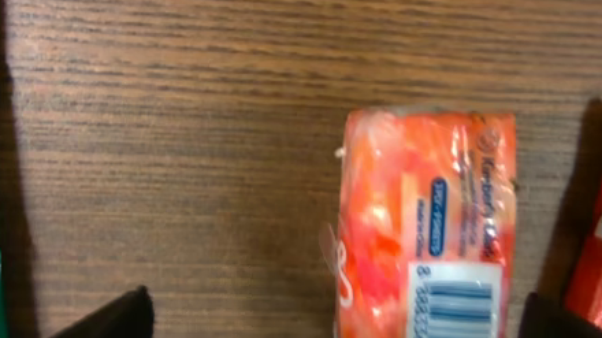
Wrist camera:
How far is the spot at (x=259, y=294) to the spot at (x=137, y=210)?
a: 4cm b: 2cm
a
What's the distance to the spot at (x=251, y=219) from the camera position?
a: 25cm b: 7cm c: 48cm d: 13cm
d
In this picture, how far from the camera is the spot at (x=259, y=294)?
a: 13cm b: 63cm c: 22cm d: 37cm
a
does the spot at (x=361, y=103) sit further than 20cm away from the lens
a: Yes b: No
b
How far does the camera sit from the spot at (x=238, y=39)?
a: 6cm b: 12cm
b
What's the depth to the spot at (x=137, y=210)?
a: 2cm b: 7cm c: 13cm d: 4cm
c
Distance of the spot at (x=357, y=320) from the lens?
a: 4cm b: 8cm
b
Would you say the spot at (x=408, y=19) sits under 20cm away from the camera?
a: No b: Yes
b
